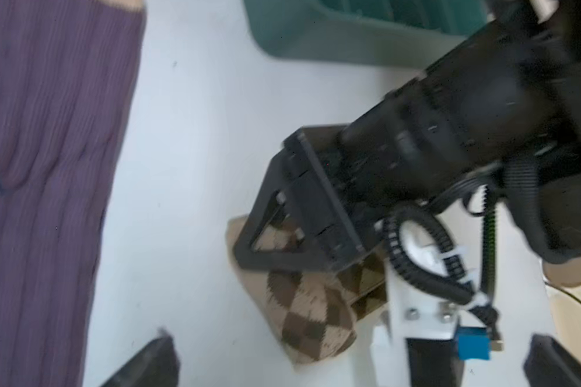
Q: Left or right: where is the argyle sock at x=315, y=317 relative to the jaws?
A: left
Q: What's the approach-axis offset to the argyle sock at x=315, y=317 from the fingertips (centimeters)?
A: 12.2
